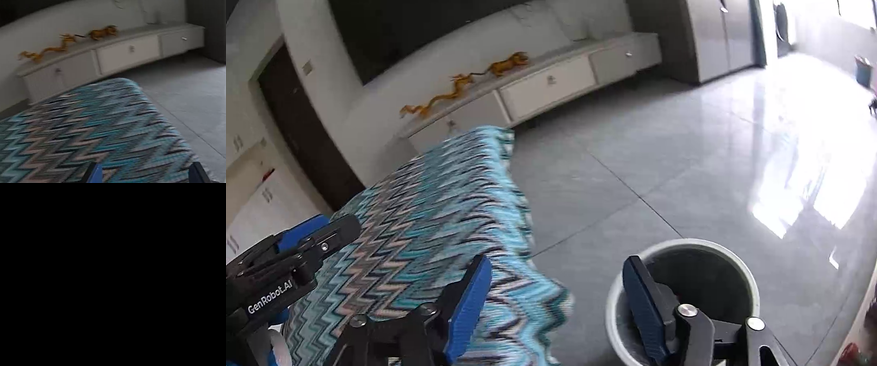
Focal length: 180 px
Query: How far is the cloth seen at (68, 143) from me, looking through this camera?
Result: The distance between the lens and the cloth seen at (68, 143) is 0.33 m.
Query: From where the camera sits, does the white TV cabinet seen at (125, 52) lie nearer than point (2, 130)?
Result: No
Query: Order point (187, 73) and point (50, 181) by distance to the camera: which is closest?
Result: Of the two, point (187, 73) and point (50, 181), the one nearest the camera is point (50, 181).
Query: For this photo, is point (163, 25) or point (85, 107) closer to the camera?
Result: Point (163, 25) and point (85, 107) differ in depth, and the closer of them is point (85, 107).
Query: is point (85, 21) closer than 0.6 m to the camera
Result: No
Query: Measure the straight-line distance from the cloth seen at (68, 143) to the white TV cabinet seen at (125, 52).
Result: A straight line from the cloth seen at (68, 143) to the white TV cabinet seen at (125, 52) would be 1.22 m long.
